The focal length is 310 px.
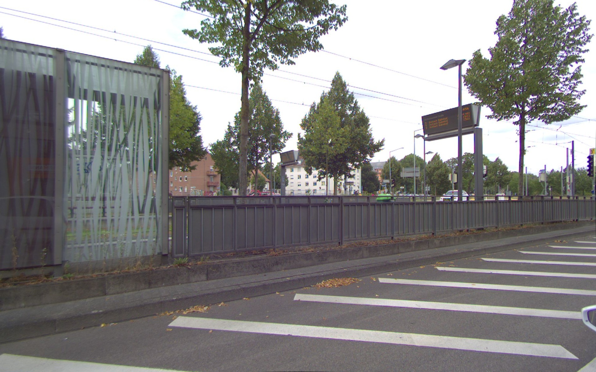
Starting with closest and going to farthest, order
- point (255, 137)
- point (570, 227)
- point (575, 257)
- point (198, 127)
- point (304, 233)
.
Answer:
point (304, 233)
point (575, 257)
point (570, 227)
point (198, 127)
point (255, 137)

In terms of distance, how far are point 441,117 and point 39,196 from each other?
977 cm

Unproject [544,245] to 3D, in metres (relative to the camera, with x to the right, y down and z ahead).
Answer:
(6.36, 1.43, 7.94)

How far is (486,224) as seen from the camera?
892 cm

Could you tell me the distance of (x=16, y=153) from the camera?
11.9 ft

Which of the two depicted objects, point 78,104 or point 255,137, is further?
point 255,137

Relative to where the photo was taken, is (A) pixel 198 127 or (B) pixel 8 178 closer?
(B) pixel 8 178

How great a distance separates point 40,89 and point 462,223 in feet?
29.1

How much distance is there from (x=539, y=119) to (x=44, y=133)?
1339 cm

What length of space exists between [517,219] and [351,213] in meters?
6.73

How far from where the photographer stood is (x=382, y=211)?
6.60m

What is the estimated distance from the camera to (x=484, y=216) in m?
8.66

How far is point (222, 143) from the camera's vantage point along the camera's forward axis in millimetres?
29334

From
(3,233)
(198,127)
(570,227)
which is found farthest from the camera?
(198,127)

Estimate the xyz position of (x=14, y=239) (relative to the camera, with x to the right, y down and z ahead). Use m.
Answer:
(-3.36, 0.58, 3.59)

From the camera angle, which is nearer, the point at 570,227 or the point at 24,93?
the point at 24,93

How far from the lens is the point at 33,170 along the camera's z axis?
3.72m

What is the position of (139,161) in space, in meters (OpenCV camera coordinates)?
(-2.19, -0.35, 4.18)

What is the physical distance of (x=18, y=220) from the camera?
3650 mm

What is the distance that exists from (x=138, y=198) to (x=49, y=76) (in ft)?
5.77

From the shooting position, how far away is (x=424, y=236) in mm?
7194

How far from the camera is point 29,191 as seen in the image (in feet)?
12.2

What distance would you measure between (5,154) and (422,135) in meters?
10.00
